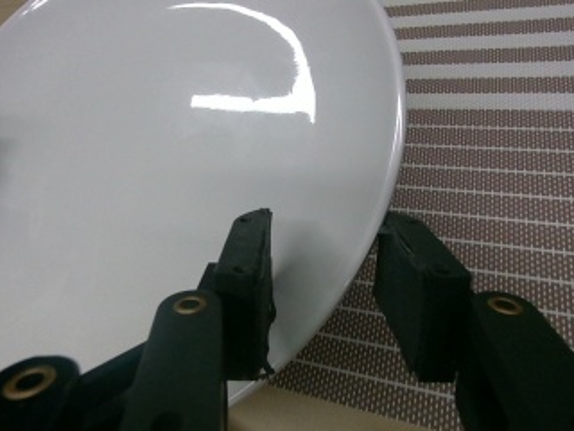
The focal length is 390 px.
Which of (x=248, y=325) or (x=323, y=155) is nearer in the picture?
(x=248, y=325)

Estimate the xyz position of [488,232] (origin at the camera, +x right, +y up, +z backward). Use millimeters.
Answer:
(87, -7, -167)

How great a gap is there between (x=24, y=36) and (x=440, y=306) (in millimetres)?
207

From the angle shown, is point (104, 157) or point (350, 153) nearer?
point (350, 153)

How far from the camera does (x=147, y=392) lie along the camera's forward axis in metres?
0.050

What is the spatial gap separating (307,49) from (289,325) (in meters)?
0.081

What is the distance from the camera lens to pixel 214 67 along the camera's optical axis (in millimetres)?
147

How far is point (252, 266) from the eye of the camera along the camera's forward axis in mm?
71

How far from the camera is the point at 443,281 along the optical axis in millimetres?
69

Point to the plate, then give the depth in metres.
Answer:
[146,162], 0.149 metres

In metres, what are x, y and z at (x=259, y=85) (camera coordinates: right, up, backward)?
(-0.009, 0.044, -0.131)

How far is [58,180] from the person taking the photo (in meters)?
0.162

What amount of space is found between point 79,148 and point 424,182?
155mm

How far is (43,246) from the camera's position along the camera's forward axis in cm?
14.7

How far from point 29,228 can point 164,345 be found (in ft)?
0.419

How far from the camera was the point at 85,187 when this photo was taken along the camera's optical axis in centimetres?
15.6

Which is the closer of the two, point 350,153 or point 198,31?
point 350,153

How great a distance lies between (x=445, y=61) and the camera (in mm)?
220
